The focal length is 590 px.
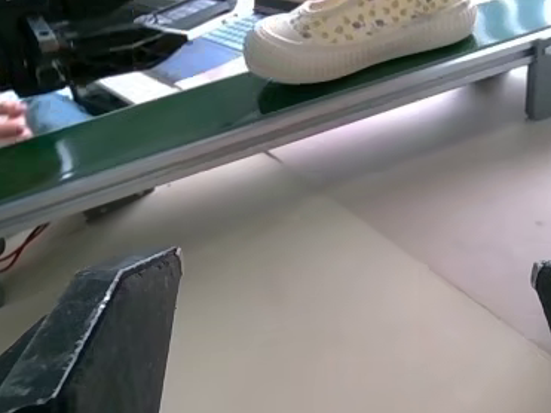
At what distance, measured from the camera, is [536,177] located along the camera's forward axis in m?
0.389

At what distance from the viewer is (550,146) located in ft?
1.354

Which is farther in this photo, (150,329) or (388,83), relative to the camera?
(388,83)

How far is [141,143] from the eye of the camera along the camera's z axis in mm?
395

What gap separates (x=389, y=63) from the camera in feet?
1.364

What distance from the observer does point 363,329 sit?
319mm

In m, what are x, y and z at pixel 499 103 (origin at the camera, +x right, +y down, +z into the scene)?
(0.183, -0.084, 0.474)

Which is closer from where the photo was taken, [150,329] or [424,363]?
[150,329]

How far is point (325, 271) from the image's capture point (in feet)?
1.191

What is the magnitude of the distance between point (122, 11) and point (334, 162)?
0.186m

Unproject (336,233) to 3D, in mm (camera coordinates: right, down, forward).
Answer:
(41, 18, 389)

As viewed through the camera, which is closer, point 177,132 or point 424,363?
point 424,363

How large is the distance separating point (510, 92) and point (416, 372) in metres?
0.291

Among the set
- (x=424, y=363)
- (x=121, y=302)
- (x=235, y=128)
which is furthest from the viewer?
(x=235, y=128)

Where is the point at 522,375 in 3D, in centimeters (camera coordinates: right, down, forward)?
(11.9, 8.1, 27.2)

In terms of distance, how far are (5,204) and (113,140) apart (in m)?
0.080

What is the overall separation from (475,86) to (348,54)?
161 mm

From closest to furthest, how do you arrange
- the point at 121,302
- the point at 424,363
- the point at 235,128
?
the point at 121,302 < the point at 424,363 < the point at 235,128

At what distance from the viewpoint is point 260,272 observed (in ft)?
1.232

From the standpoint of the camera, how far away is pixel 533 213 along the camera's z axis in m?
0.361

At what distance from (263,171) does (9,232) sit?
7.32 inches

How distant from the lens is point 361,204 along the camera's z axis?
408mm

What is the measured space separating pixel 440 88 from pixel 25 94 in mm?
279
